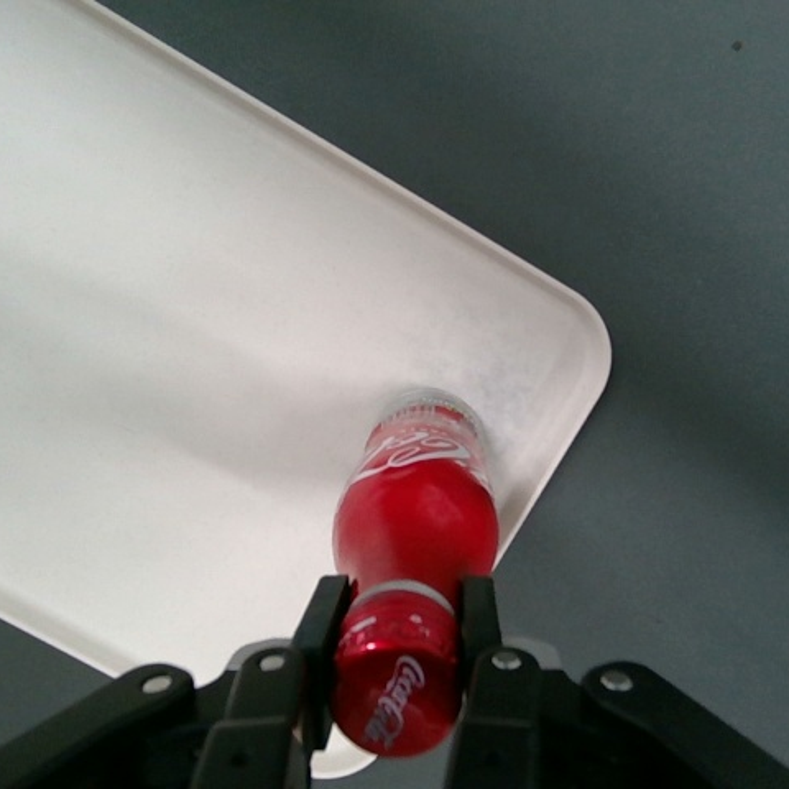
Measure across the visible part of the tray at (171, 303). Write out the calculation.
True span ≈ 27.3 cm
Opposite edges: (2, 617), (296, 127)
Apparent span = √((296 − 2)² + (617 − 127)²) = 571 px
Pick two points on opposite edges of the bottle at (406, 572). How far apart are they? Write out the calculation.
True span ≈ 3.7 cm
Opposite edges: (342, 572), (488, 573)
Apparent span = √((488 − 342)² + (573 − 572)²) = 146 px
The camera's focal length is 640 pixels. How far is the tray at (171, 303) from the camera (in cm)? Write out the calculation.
Distance = focal length × true span / apparent span = 640 × 27.3 / 571 = 30.6 cm
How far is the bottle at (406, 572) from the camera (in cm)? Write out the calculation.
Distance = focal length × true span / apparent span = 640 × 3.7 / 146 = 16.2 cm
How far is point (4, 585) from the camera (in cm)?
30.2
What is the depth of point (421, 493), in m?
0.17
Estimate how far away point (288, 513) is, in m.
0.30
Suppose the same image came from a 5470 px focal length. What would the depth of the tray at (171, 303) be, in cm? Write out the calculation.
Distance = focal length × true span / apparent span = 5470 × 27.3 / 571 = 261.5 cm
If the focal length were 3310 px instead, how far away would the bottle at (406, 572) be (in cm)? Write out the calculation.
Distance = focal length × true span / apparent span = 3310 × 3.7 / 146 = 83.9 cm
